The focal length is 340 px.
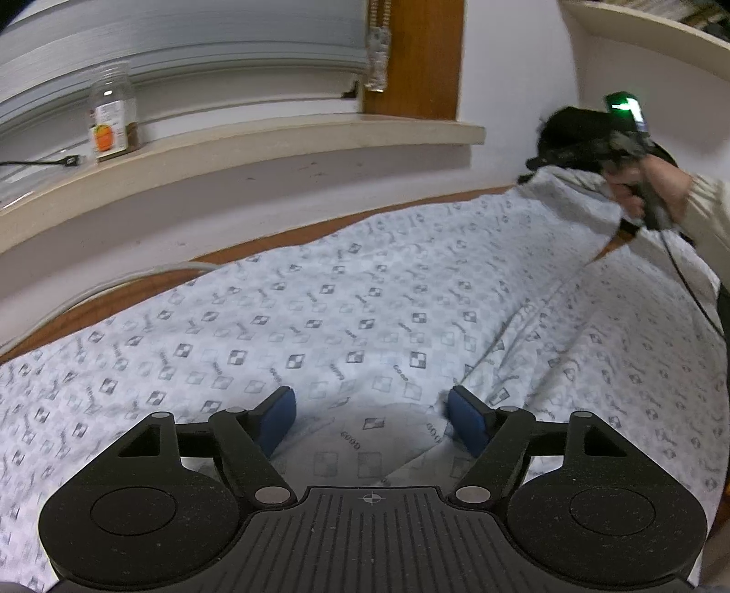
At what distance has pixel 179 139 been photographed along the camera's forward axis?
0.233 m

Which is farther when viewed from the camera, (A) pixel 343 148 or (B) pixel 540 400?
(A) pixel 343 148

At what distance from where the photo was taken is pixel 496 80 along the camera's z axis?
421 millimetres

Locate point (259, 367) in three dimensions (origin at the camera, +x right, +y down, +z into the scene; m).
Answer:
(-0.057, 0.030, 0.166)

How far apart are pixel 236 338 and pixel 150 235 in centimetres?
15.4

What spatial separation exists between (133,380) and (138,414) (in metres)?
0.025

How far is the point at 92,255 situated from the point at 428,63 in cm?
40.6

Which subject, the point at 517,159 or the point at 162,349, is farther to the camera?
the point at 517,159

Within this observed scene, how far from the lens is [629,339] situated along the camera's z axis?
20.3 centimetres

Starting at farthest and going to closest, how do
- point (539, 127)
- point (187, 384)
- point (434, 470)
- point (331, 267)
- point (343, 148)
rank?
point (539, 127) > point (343, 148) > point (331, 267) > point (187, 384) > point (434, 470)

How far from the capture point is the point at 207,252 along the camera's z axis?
29.3 cm

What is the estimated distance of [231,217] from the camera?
0.293m

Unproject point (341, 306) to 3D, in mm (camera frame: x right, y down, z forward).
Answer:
(-18, -1, 211)

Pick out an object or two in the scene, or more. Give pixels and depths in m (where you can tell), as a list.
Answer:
- window sill (274, 137)
- cable plug (71, 160)
- white garment (365, 319): 0.202 m
- wooden table (137, 285): 0.239 m
- orange label (112, 121): 0.183 m

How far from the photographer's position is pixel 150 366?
157 millimetres

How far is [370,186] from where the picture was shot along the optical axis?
1.260 ft

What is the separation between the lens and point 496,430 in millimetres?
104

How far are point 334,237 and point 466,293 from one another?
5.11 inches
